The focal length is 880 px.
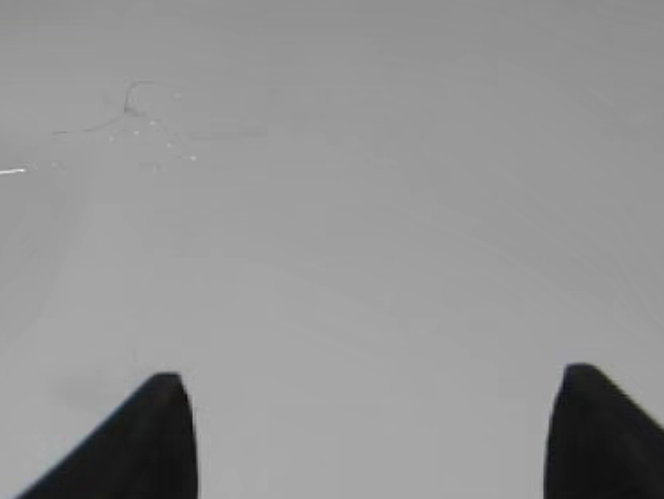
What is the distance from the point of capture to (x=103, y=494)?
0.09 m

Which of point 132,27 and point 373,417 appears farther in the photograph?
point 132,27

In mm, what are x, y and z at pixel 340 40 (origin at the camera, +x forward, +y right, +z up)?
(489, 5, 115)

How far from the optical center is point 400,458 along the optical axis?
336 mm

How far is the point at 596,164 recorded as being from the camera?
43.4 centimetres

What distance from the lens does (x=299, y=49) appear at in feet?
1.59

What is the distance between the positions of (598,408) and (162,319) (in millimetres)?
290

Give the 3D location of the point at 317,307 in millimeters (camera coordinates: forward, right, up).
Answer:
(379, -6, -25)

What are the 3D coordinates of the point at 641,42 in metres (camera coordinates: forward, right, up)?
(0.493, 0.175, 0.117)

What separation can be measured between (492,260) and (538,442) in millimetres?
90

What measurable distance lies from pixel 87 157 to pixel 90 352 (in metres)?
0.11

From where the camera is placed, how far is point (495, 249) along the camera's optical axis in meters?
0.40

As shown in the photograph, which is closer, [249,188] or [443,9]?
[249,188]

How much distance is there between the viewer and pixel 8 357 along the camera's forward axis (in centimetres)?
36.2

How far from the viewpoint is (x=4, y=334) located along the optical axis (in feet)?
1.21

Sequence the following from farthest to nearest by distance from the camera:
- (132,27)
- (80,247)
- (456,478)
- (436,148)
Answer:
(132,27)
(436,148)
(80,247)
(456,478)

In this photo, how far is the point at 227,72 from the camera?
1.542 feet

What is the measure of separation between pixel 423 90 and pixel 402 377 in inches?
6.85

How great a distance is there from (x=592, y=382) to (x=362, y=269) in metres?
0.28

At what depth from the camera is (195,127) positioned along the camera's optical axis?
0.45 metres

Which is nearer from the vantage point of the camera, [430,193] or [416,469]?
[416,469]

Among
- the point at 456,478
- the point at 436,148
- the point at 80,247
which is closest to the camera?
the point at 456,478
